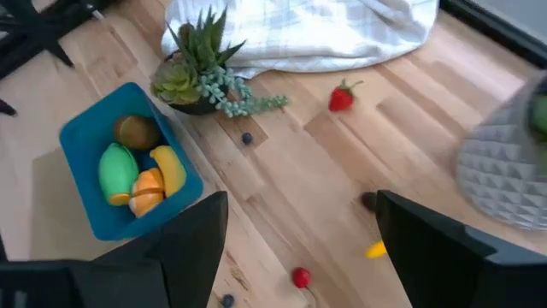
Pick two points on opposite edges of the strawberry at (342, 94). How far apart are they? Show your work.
True span ≈ 3.0 cm
Endpoints: (333, 90), (354, 99)
Span in pixels = √((354 - 333)² + (99 - 90)²) = 23 px
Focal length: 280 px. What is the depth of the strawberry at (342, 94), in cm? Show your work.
Distance = focal length · true span / span in pixels = 280 · 3.0 / 23 = 36.5 cm
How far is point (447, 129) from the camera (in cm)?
35.0
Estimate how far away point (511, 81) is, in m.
0.356
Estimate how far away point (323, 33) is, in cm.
40.1
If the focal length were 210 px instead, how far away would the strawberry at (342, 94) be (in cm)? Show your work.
Distance = focal length · true span / span in pixels = 210 · 3.0 / 23 = 27.4 cm
